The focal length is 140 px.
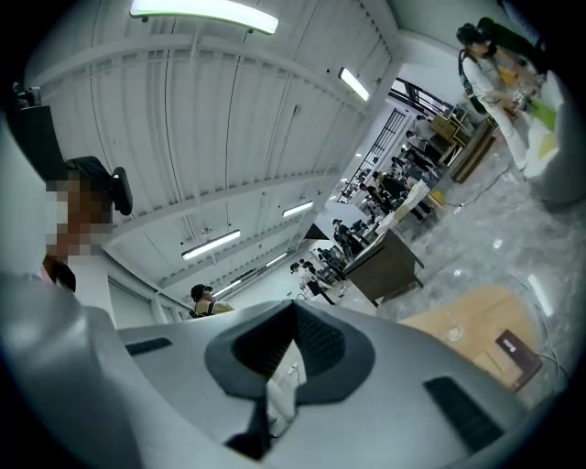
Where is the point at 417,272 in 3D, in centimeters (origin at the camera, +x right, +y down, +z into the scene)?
(150.1, 52.8, 135.6)

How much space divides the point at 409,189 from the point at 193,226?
389.1cm

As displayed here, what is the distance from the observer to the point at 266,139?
1767 mm

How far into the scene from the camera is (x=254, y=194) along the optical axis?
243.8cm

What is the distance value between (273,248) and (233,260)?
1.601 metres

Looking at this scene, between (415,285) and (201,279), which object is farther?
(201,279)

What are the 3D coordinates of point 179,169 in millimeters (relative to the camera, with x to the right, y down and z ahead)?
(-1318, -689, 1224)

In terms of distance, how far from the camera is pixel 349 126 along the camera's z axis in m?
2.630

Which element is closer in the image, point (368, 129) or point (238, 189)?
point (238, 189)

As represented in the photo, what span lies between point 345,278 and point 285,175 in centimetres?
347.2

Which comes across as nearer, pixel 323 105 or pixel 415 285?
pixel 415 285

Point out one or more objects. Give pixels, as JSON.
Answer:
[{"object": "book", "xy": [515, 353]}, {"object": "seat", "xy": [458, 330]}]

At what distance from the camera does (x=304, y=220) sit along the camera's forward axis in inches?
185.28

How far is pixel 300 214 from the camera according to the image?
450.7 centimetres

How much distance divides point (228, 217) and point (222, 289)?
9.019ft

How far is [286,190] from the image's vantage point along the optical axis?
3.029 metres

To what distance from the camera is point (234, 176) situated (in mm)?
1881

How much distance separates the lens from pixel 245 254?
385.8 centimetres
